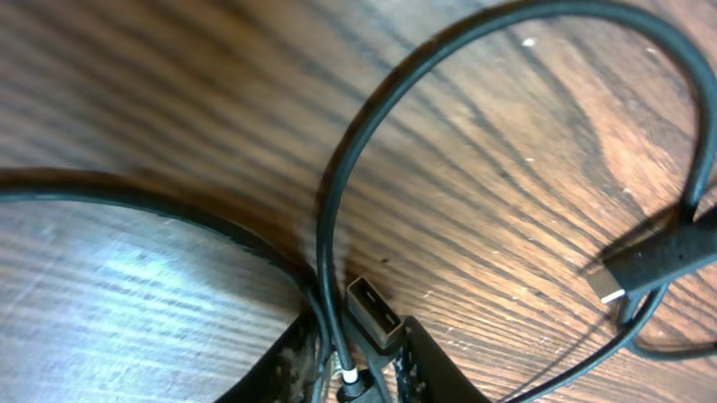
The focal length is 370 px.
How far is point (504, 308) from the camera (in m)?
0.11
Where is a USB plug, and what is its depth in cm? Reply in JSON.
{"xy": [372, 317], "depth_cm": 8.1}
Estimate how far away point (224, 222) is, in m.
0.07
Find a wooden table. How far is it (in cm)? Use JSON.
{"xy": [169, 102], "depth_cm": 5.7}
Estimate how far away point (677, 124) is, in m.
0.08
